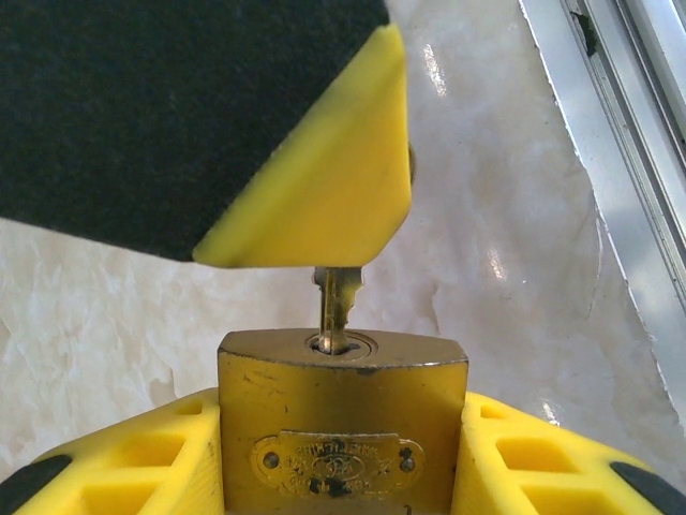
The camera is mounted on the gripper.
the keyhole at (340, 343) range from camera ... 80mm.
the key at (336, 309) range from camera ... 81mm.
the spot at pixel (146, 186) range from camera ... 44mm.
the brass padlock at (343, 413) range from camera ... 74mm.
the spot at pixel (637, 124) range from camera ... 179mm.
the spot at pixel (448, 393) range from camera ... 76mm.
